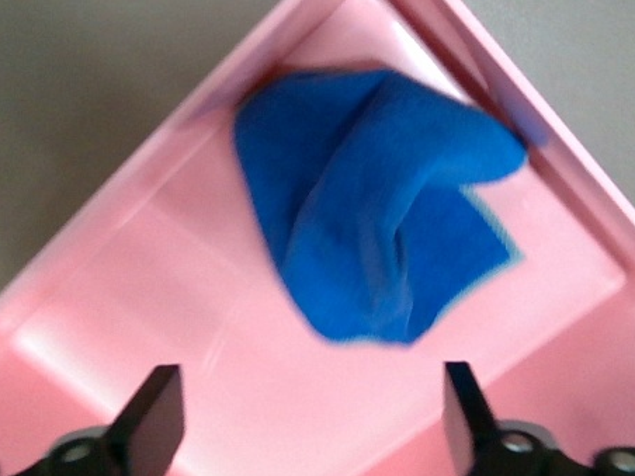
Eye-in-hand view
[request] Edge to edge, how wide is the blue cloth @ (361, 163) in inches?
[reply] About 4.8 inches.
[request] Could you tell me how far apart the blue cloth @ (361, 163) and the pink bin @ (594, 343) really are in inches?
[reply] About 6.7 inches.
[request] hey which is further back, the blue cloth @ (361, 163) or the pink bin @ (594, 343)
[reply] The pink bin.
